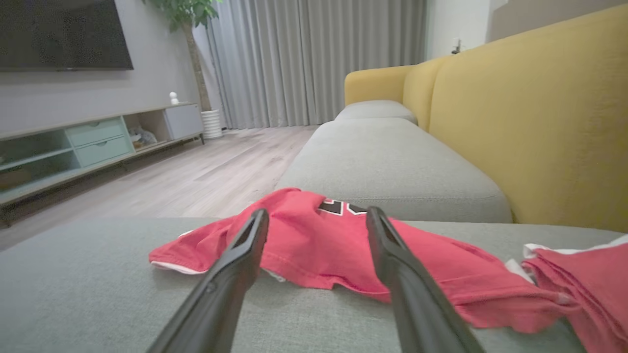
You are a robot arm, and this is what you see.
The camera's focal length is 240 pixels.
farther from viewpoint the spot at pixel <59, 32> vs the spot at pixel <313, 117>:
the spot at pixel <313, 117>
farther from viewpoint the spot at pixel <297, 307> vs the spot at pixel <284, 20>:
the spot at pixel <284, 20>
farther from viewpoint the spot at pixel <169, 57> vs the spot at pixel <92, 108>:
the spot at pixel <169, 57>
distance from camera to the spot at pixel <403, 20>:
2.83 meters
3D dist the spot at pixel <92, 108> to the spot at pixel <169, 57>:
1.15 meters
